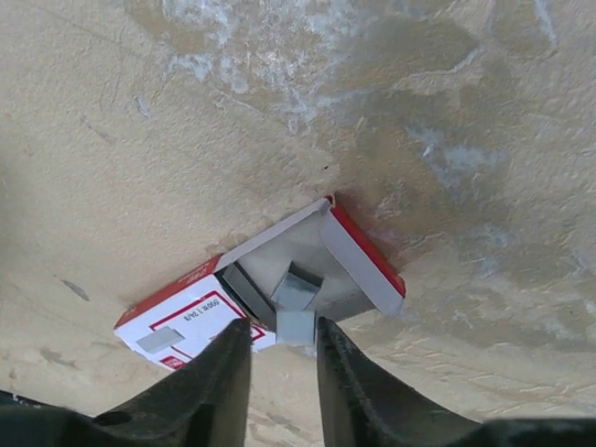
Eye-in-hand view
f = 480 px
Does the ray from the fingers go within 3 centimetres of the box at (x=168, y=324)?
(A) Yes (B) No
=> (B)
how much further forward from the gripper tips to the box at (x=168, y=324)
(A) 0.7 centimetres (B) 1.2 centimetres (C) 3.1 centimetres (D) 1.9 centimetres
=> (C)
